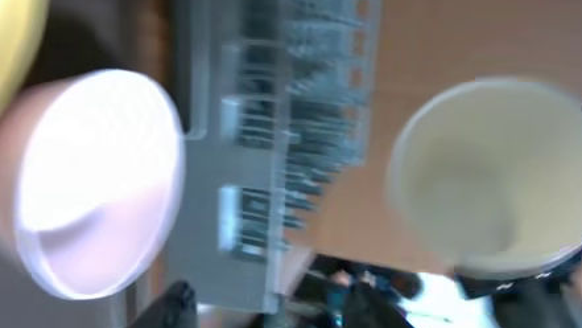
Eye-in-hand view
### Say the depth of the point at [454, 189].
Roughly 0.216m from the viewpoint.

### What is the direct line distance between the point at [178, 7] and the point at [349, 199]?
Close to 0.764m.

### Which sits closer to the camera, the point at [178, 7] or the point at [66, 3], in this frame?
The closer one is the point at [66, 3].

